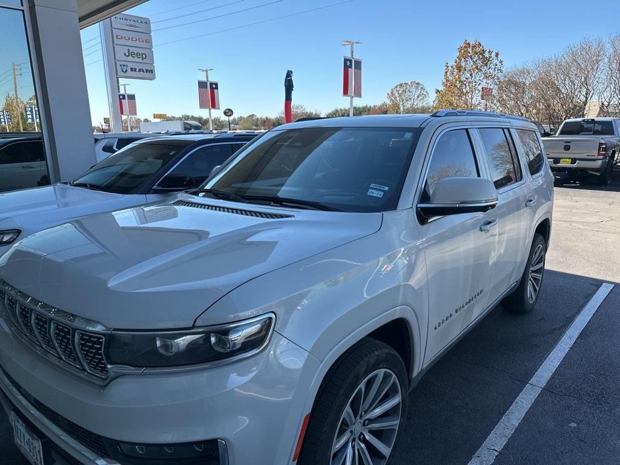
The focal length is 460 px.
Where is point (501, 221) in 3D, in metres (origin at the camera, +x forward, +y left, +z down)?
(3.37, -1.41, -0.08)

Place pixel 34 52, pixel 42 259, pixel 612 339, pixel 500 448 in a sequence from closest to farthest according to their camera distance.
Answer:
1. pixel 42 259
2. pixel 500 448
3. pixel 612 339
4. pixel 34 52

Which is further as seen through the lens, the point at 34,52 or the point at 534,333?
the point at 34,52

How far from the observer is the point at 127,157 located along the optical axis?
19.5ft

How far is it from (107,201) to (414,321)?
3.72 metres

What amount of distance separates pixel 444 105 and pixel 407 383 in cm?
2911

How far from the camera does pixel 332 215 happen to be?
2424 mm

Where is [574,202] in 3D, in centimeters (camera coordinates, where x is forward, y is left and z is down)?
(1168, -673, -76)

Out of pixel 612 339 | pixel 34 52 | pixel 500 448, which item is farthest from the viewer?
pixel 34 52

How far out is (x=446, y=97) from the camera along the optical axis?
94.3 ft

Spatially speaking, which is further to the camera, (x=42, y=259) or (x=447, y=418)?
(x=447, y=418)

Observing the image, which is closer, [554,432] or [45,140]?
[554,432]

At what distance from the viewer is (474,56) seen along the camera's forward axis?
27.4m

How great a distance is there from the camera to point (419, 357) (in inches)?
98.7

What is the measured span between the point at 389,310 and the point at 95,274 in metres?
1.26

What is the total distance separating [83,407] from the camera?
63.4 inches

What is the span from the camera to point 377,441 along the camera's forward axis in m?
2.25

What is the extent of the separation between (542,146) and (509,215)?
6.04 ft

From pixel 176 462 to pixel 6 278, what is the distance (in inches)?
49.8

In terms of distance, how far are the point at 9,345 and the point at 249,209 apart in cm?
132

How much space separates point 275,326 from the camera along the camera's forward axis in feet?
5.39

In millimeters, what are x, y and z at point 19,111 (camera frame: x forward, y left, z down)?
(9219, 5837, -2424)

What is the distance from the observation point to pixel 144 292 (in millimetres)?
1651
